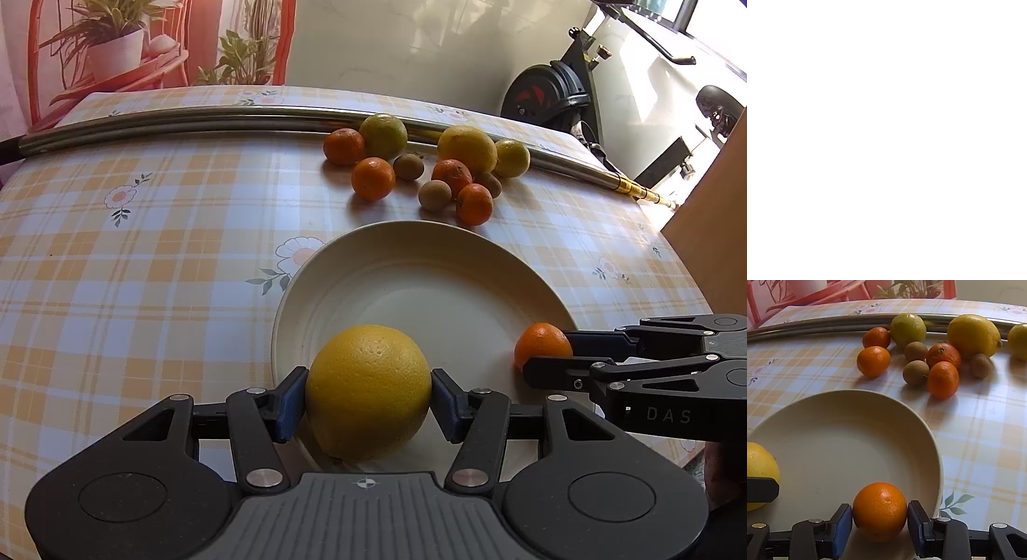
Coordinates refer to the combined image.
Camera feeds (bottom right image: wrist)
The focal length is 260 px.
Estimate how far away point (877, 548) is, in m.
0.16
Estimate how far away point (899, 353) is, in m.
0.32
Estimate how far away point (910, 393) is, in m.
0.27
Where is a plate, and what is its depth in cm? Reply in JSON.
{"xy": [837, 428], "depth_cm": 24.7}
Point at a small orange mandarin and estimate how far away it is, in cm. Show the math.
Position in the image: (880, 511)
Opposite edges: (880, 482), (880, 542)
Apparent size = 542 - 482 = 60 px
True size: about 3.3 cm
Depth = focal length * true size / apparent size = 260 * 3.3 / 60 = 14.3 cm
